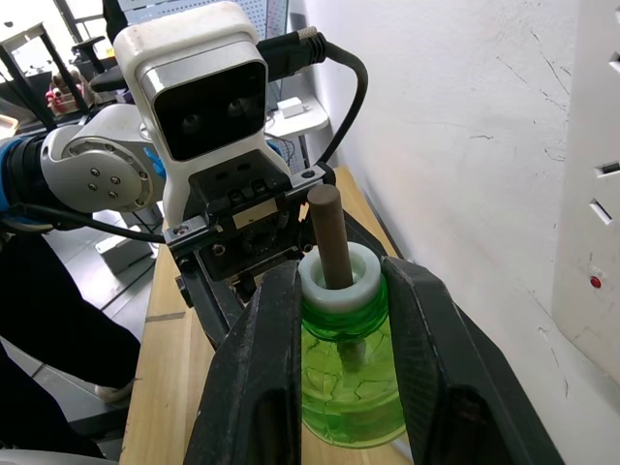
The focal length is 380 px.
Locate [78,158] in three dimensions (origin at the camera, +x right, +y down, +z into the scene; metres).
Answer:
(-0.131, -0.041, 0.213)

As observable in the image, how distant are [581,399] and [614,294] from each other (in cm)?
10.9

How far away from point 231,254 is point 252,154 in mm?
44

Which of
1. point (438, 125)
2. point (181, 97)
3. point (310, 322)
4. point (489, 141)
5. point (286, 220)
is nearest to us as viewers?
point (310, 322)

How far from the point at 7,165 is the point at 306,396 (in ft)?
0.770

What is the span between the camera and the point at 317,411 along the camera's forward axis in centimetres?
10.2

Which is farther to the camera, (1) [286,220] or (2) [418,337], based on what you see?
(1) [286,220]

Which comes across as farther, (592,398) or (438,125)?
(438,125)

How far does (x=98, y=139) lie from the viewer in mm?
212

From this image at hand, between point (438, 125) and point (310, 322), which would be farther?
point (438, 125)

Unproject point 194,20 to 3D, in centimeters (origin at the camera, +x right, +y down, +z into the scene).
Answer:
(-3.7, -6.6, 11.9)

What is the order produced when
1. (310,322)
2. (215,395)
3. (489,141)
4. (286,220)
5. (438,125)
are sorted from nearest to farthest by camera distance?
1. (215,395)
2. (310,322)
3. (286,220)
4. (489,141)
5. (438,125)

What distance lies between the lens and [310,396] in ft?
0.335

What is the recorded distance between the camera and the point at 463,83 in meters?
0.231

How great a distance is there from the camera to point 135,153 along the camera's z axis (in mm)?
213

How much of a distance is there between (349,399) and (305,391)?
0.47 inches

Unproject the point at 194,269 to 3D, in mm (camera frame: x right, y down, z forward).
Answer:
(-47, 16, 155)

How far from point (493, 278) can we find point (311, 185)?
0.165m

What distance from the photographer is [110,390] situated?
102.1 centimetres

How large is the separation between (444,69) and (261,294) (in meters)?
0.232

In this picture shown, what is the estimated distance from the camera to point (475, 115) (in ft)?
0.747

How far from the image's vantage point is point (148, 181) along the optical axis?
0.221 meters

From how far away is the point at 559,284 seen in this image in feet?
0.502
